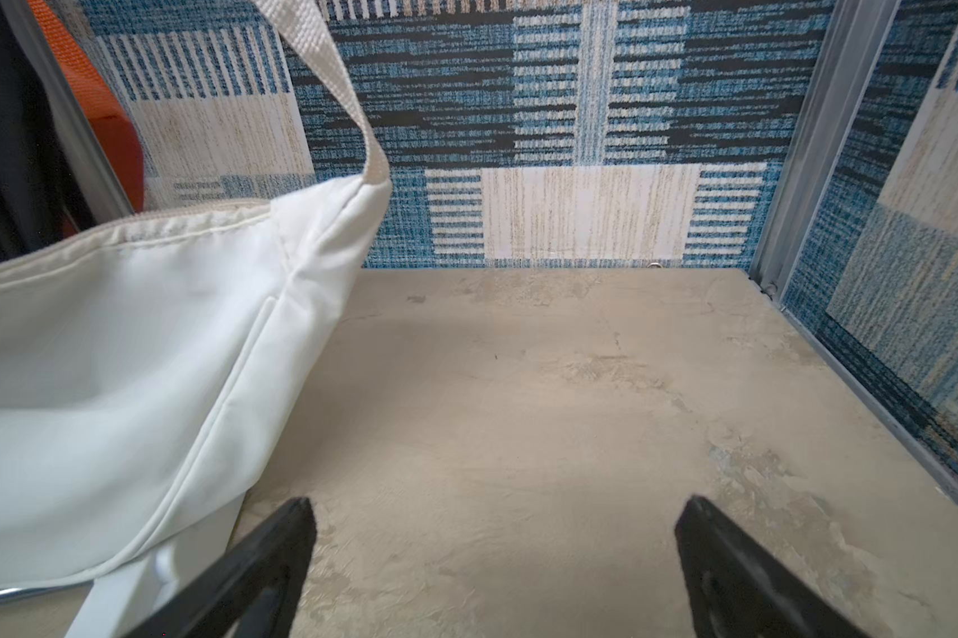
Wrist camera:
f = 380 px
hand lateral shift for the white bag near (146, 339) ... 137mm left
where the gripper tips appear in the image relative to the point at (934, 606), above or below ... above
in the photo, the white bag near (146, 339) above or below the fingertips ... above
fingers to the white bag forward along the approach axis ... 62mm
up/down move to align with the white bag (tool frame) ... 13mm up
